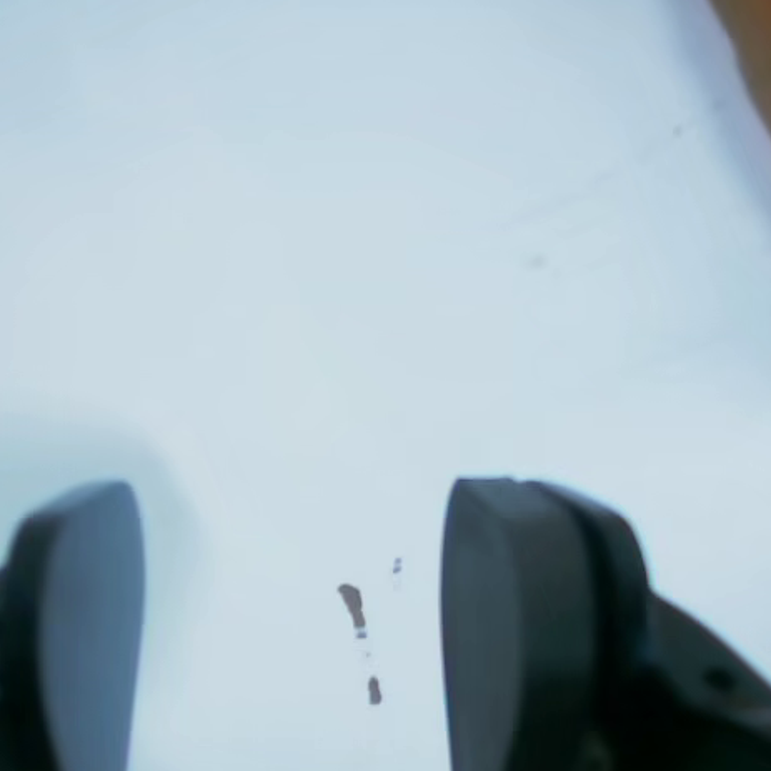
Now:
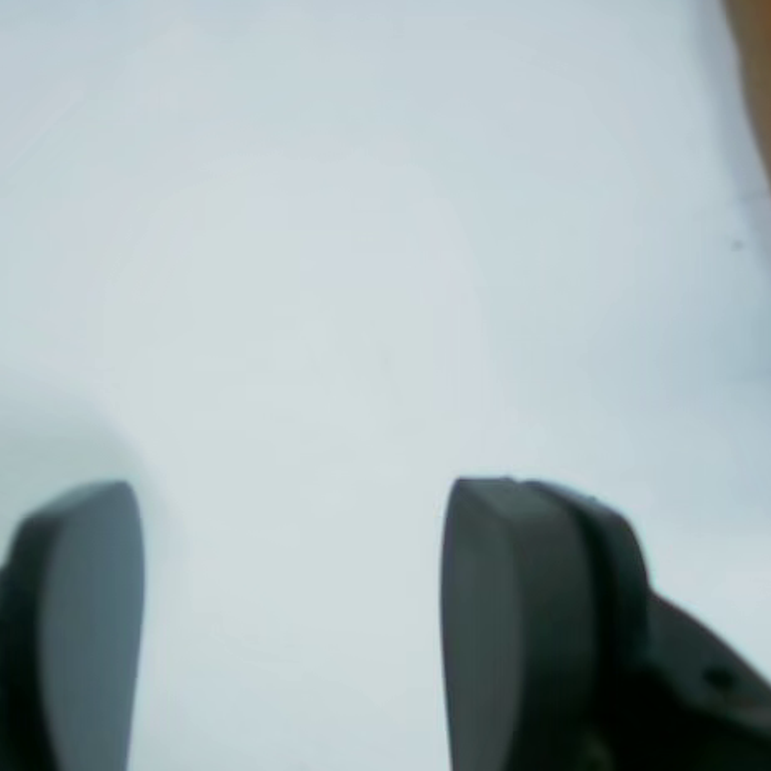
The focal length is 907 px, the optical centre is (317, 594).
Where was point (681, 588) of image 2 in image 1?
hidden
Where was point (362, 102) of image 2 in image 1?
[106, 141]
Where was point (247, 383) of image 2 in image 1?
[7, 471]
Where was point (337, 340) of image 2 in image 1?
[103, 412]
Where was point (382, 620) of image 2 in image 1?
[184, 714]
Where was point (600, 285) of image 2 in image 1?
[391, 318]
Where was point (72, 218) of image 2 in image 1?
out of view
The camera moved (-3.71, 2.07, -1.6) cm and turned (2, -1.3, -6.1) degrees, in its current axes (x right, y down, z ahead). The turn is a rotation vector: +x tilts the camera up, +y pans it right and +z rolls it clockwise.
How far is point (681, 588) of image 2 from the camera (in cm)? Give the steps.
Match in image 1: hidden, so can't triangulate
Depth ≈ 19.3 cm
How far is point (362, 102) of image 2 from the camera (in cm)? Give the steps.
Match in image 1: (106, 141)
Lens distortion: small
Without the rotation = (106, 141) rotated by (-2, 1.3, 6.1) degrees = (177, 164)
Disparity in x = 177 − 362 = -185 px
Pixels from centre = 177 − 317 = -140 px
Depth = (focal length × move right − pixels from centre × move ahead) / disparity = (907 × (-3.71) − (-140) × (-1.6)) / (-185) = (-3364.97 − 224) / (-185) = -3588.97 / (-185) = 19.4 cm
